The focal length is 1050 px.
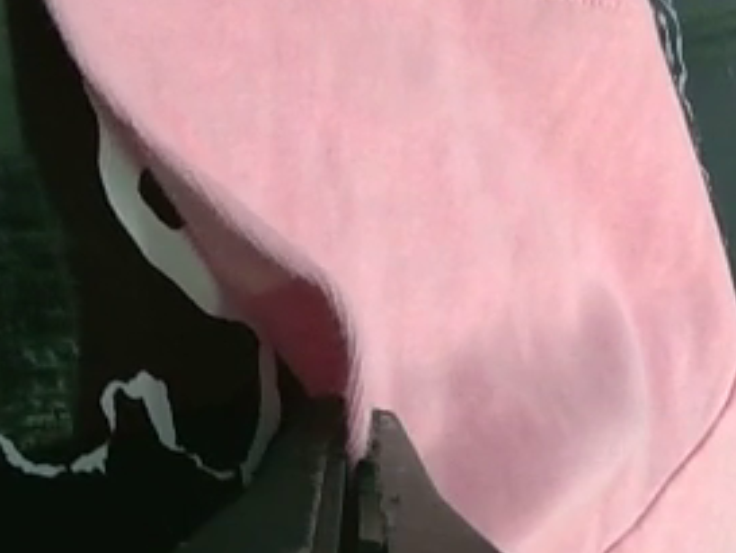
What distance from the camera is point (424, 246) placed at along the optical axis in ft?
0.569

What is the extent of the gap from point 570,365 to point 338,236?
0.204 ft

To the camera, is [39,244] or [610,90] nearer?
[39,244]

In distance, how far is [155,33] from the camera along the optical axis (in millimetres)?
135

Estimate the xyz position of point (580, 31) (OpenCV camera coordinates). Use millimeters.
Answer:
(43, -49, 213)

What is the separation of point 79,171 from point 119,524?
0.140 ft

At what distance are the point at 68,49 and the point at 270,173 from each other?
3.5 cm

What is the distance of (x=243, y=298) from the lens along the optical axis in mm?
144

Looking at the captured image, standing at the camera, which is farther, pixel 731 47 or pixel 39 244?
pixel 731 47

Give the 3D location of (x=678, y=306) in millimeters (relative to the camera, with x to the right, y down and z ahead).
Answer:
(69, 7, 234)

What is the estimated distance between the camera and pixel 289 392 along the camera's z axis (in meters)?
0.151

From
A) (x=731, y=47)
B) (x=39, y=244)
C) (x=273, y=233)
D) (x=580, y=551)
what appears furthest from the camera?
(x=731, y=47)

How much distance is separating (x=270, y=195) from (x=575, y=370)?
0.257 feet

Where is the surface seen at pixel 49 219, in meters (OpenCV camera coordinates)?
(-0.037, -0.007, 0.122)

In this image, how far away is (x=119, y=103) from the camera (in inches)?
5.08

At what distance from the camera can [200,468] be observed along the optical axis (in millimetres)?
137

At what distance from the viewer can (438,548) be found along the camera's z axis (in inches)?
3.31

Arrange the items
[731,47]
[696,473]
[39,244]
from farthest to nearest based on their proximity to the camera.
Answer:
[731,47]
[696,473]
[39,244]

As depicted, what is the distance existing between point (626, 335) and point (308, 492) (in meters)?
0.131

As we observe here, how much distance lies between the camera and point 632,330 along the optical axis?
0.217 m

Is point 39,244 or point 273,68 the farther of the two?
point 273,68

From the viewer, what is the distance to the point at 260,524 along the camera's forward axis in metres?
0.087

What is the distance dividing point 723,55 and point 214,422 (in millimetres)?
221
